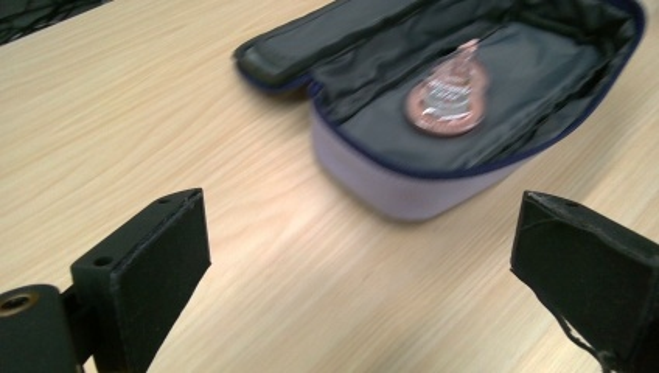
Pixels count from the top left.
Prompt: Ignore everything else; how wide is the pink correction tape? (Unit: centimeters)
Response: 5 cm

